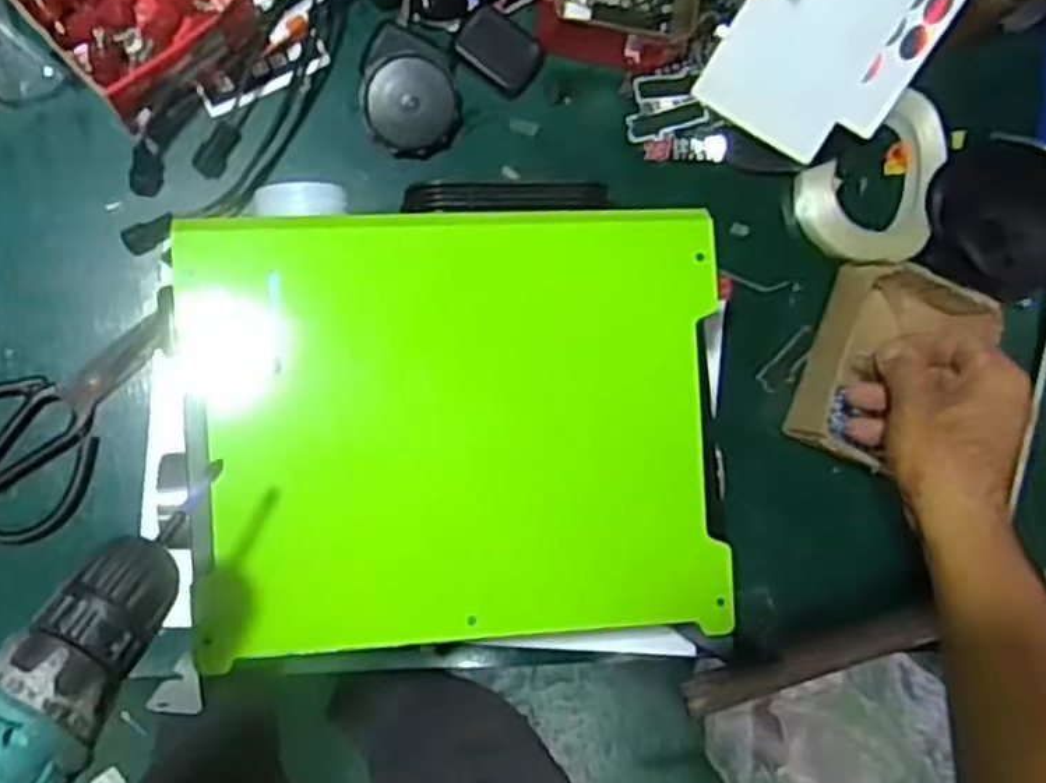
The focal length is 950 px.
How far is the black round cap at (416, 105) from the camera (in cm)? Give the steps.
Endpoints: (405, 50), (405, 159)
Real span: about 7.4 cm
Span in the image = 159 - 50 = 109 px
Depth = focal length * real span / span in the image = 950 * 7.4 / 109 = 64.5 cm
